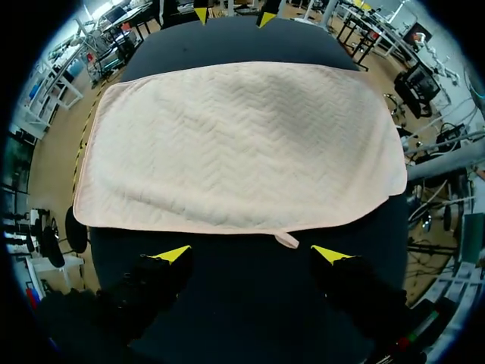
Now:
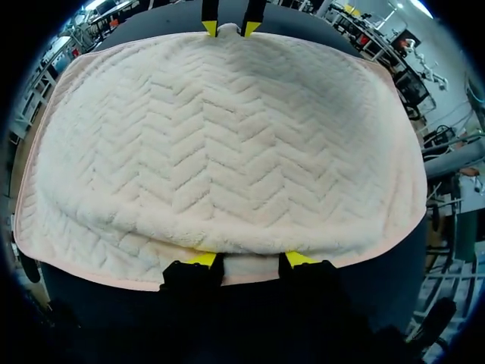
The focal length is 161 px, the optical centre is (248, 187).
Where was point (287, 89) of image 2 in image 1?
[268, 117]
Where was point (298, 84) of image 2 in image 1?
[278, 111]
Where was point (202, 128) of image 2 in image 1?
[217, 148]
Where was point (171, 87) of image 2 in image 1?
[197, 120]
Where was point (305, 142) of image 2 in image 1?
[275, 153]
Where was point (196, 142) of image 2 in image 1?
[214, 156]
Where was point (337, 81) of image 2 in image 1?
[313, 101]
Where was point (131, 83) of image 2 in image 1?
[169, 115]
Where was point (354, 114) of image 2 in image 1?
[322, 128]
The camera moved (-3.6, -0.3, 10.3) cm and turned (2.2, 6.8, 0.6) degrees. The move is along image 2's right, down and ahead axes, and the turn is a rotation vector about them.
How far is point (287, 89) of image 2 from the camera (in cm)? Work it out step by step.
Same point in image 1: (268, 117)
Lens distortion: too large to triangulate
Estimated depth ≈ 13.5 cm
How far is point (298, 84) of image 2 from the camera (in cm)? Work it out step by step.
Same point in image 1: (278, 111)
Lens distortion: too large to triangulate
Estimated depth ≈ 14.1 cm
